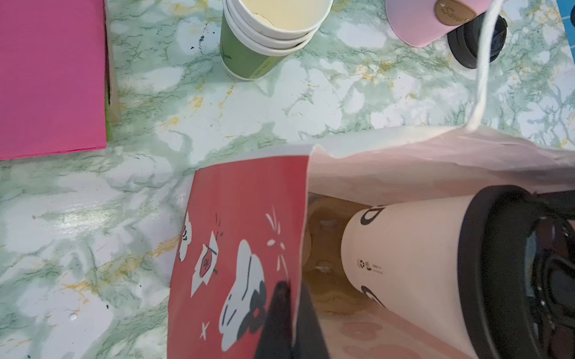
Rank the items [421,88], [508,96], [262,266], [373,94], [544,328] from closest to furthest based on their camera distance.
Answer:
[262,266] → [544,328] → [373,94] → [421,88] → [508,96]

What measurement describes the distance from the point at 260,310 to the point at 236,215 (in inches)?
1.91

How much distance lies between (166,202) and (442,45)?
479 millimetres

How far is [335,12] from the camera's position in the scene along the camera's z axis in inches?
15.68

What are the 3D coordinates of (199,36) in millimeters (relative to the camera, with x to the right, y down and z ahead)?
(-104, -160, 327)

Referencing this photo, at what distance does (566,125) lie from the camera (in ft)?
1.934

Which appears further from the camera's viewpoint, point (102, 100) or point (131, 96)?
point (131, 96)

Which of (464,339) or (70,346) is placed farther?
(70,346)

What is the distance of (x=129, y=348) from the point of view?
0.296m

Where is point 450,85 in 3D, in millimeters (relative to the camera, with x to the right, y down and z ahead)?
(270, -148, 474)

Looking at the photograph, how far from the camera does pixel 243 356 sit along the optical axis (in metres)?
0.105

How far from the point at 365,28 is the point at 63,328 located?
1.568 feet

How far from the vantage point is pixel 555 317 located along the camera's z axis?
0.137m

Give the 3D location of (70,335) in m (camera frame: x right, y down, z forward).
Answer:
(-0.190, 0.125, 0.279)

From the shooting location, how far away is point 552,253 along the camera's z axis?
14.0 cm

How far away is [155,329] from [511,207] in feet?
1.005

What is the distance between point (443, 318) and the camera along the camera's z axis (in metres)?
0.161

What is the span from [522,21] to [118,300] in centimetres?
80.5

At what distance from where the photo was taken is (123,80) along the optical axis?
0.975 ft

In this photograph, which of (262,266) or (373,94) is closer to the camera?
(262,266)

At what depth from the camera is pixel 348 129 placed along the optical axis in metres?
0.396

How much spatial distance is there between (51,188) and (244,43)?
0.218m

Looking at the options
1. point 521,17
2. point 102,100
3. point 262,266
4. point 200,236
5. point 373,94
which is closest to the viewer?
point 262,266
